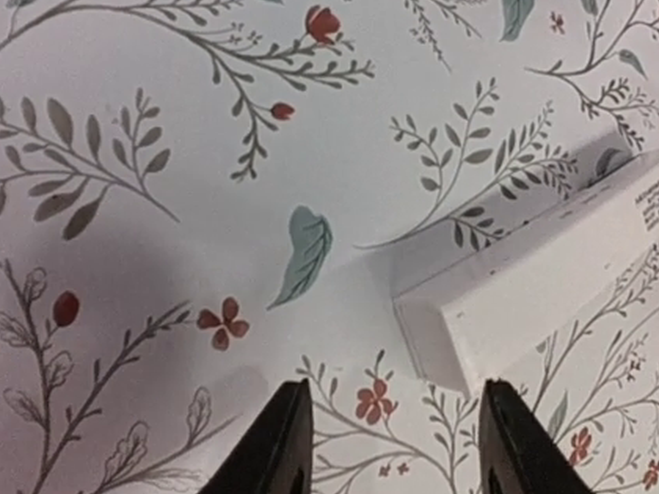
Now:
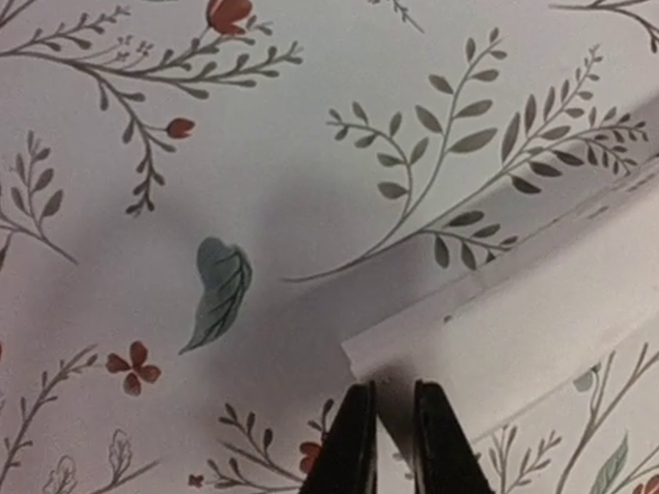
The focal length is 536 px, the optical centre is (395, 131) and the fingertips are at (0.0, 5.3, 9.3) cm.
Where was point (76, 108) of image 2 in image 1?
[188, 76]
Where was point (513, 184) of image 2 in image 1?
[501, 191]
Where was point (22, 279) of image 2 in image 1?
[115, 233]
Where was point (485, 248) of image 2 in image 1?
[484, 235]
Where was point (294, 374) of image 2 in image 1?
[357, 327]
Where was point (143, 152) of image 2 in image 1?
[250, 127]
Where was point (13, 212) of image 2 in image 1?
[113, 164]
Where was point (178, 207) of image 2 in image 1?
[276, 178]
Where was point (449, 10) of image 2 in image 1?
[466, 58]
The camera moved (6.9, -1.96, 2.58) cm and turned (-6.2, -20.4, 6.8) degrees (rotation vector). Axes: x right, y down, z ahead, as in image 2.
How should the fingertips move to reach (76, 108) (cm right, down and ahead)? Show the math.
Same point in image 1: (188, 76)
Lens distortion: too large to triangulate
Depth: about 11.2 cm
Right of the camera: about -7.6 cm
Down from the camera: about -0.5 cm
From the fingertips = (right, down, depth) - fingertips = (-7.6, -0.5, 11.2) - (0.0, 5.3, 9.3) = (-7.6, -5.8, 1.9) cm
If I closed now, would that point be between the fingertips? no
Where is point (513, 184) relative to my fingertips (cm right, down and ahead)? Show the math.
Same point in image 1: (501, 191)
Lens distortion: small
Corrected for the turn = (501, 191) rotated by (6.2, 20.4, -6.8) degrees = (727, 110)
Parallax in x = 727 - 513 = 214 px
Pixels from centre = 727 - 395 = 332 px
Depth = (focal length * move right - pixels from centre * move ahead) / parallax = (536 * 6.9 - 332 * 2.58) / 214 = (3698.4 - 856.56) / 214 = 2841.84 / 214 = 13.3 cm
Right of the camera = (x - centre x) * depth / focal length = (513 - 395) * 13.3 / 536 = 2.9 cm
Down from the camera = (y - centre y) * depth / focal length = (184 - 131) * 13.3 / 536 = 1.3 cm
From the fingertips = (right, down, depth) - fingertips = (2.9, 1.3, 13.3) - (0.0, 5.3, 9.3) = (2.9, -4.0, 4.0) cm
If I closed now, would that point be between the fingertips? no
